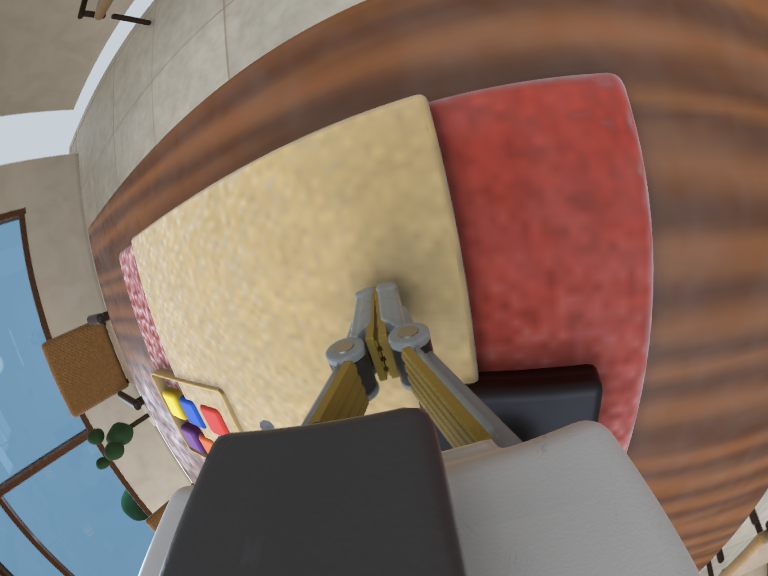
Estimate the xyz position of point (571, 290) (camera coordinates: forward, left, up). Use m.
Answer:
(0.157, -0.108, -0.001)

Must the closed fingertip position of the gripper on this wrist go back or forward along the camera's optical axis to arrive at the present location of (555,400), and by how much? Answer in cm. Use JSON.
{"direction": "back", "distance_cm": 1.9}

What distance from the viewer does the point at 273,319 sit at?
234 mm

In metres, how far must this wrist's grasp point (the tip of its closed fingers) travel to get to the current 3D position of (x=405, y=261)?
0.034

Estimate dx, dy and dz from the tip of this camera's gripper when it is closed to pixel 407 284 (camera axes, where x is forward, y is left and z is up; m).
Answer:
(0.009, -0.016, 0.017)

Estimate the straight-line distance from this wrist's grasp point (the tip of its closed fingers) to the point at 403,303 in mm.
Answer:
20

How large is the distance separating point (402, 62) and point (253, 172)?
13.2cm

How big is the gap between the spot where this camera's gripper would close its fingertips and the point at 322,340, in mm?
68

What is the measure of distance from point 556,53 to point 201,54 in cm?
185.3

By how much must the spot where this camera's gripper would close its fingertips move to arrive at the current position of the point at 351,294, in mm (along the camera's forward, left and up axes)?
(26, 19, 11)

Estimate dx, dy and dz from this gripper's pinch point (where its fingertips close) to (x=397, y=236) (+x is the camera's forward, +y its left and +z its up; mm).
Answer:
(3, -9, 44)

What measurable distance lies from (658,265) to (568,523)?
0.662 feet

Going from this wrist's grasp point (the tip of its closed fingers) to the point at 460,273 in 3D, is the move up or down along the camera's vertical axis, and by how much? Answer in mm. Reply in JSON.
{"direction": "up", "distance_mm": 23}

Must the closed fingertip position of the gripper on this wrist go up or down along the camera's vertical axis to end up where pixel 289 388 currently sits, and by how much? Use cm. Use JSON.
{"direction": "down", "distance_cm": 7.2}

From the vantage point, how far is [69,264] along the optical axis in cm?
220.2

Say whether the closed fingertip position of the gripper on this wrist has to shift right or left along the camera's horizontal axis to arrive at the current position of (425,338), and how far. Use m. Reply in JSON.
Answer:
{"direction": "right", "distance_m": 0.018}

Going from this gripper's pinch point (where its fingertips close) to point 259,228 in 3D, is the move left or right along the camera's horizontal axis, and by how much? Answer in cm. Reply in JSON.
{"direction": "left", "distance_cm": 9.0}

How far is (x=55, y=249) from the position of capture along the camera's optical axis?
6.660 ft

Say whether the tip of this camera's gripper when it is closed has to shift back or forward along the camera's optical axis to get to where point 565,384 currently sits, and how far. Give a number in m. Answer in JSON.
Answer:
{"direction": "back", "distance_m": 0.018}

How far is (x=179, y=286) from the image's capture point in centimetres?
28.2
